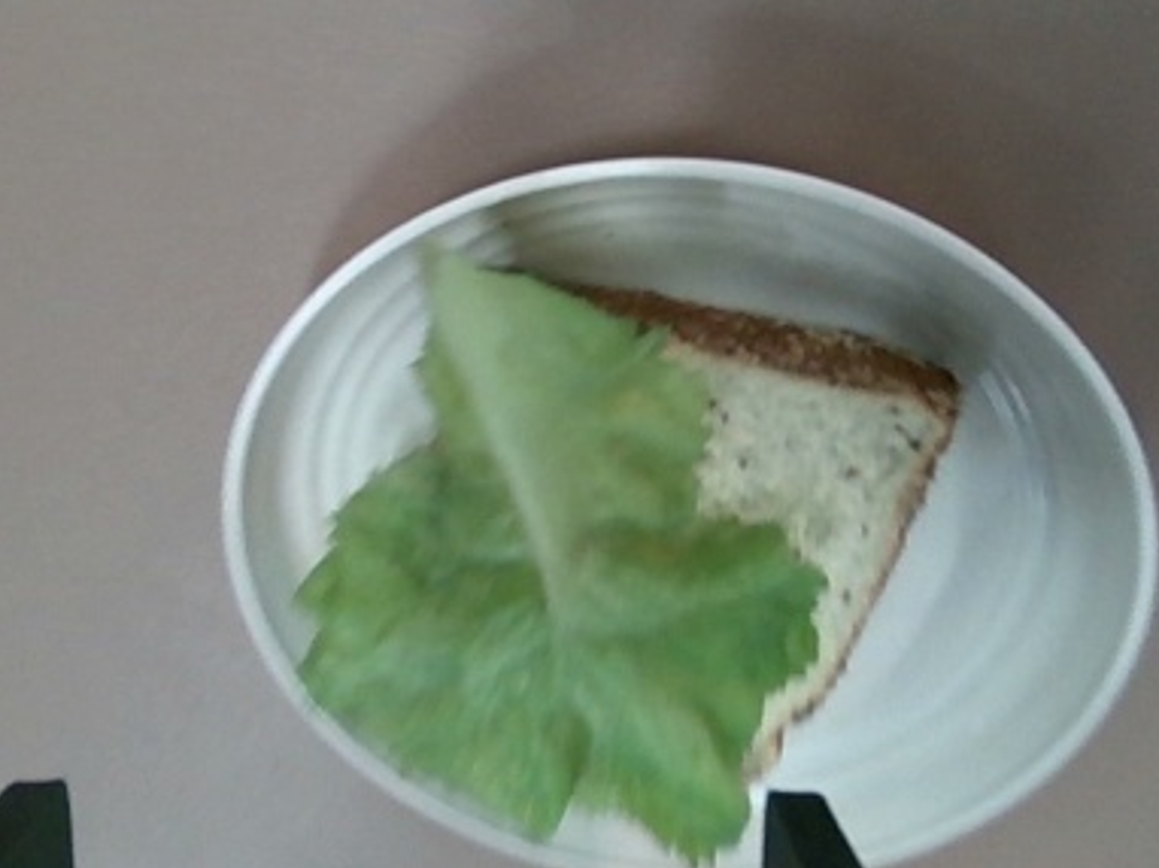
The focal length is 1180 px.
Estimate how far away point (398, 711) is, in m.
0.283
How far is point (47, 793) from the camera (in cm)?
14.5
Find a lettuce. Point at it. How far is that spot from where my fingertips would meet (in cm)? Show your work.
Where the fingertips would meet: pixel (427, 815), depth ≈ 16.4 cm
Lettuce: pixel (541, 632), depth ≈ 25.8 cm
Ahead = object depth - fingertip depth = 25.8 - 16.4 = 9.4 cm
Right of the fingertips ≈ 1.9 cm
Down from the fingertips ≈ -0.6 cm
Straight-line distance = √(ahead² + right² + down²) = √(9.4² + 1.9² + (-0.6)²) = 9.6 cm
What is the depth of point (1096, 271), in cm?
23.1
